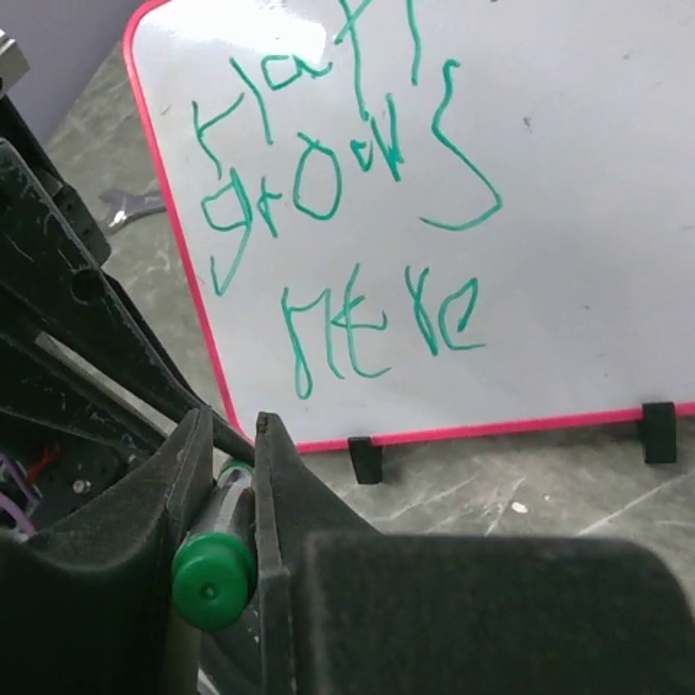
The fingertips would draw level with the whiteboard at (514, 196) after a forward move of 6.6 inches.
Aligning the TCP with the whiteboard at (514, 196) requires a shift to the right.
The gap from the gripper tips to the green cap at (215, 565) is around 2.6 inches.
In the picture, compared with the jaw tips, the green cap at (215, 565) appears lower.
